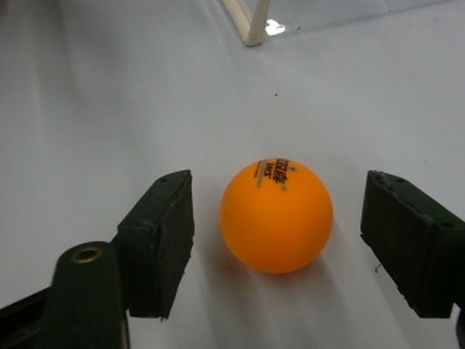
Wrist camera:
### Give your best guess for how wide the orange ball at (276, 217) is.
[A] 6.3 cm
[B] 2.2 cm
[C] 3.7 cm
[C] 3.7 cm

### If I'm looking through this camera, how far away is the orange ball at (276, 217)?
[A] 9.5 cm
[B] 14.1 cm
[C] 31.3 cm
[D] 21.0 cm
[A] 9.5 cm

